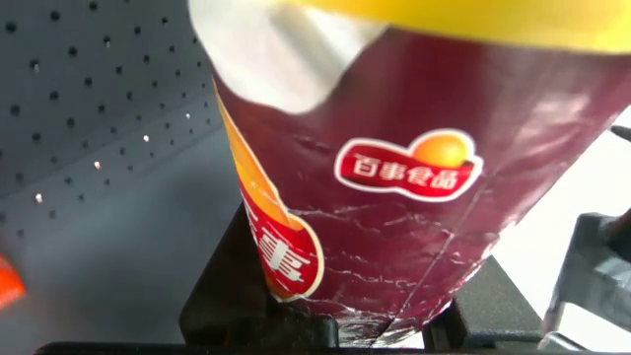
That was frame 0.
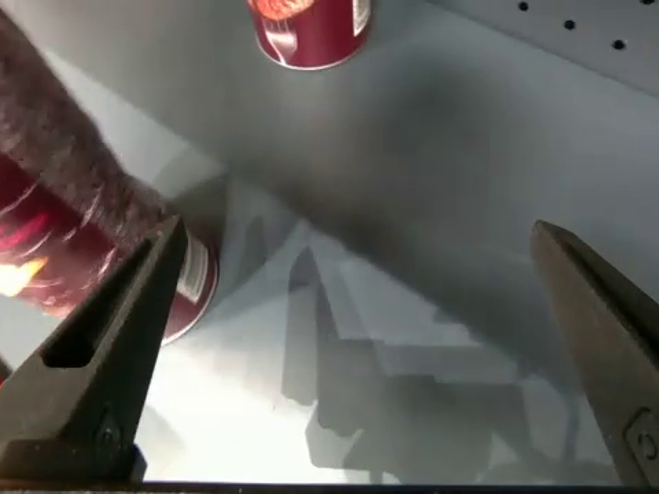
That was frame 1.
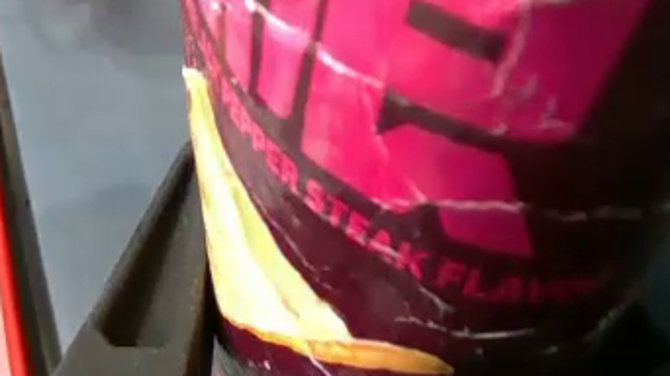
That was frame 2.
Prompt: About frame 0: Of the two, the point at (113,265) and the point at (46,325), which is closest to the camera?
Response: point at (46,325)

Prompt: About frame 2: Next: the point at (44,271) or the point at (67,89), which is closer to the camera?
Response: point at (44,271)

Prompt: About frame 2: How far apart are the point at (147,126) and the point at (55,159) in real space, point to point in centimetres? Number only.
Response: 3.3

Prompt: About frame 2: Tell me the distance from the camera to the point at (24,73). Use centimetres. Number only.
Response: 23.9

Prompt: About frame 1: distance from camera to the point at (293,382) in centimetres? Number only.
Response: 20.2

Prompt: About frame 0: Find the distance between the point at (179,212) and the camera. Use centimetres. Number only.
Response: 30.9

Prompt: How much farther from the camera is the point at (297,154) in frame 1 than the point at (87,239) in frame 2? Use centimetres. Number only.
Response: 5.7

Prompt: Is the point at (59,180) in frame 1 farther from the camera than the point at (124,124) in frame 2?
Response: no

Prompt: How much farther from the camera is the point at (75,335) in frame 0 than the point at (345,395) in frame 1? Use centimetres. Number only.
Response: 3.3

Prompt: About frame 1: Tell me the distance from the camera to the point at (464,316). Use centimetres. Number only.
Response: 20.6

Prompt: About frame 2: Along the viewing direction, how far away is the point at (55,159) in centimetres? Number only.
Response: 21.2

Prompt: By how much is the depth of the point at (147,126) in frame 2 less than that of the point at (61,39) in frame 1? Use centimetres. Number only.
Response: 8.7

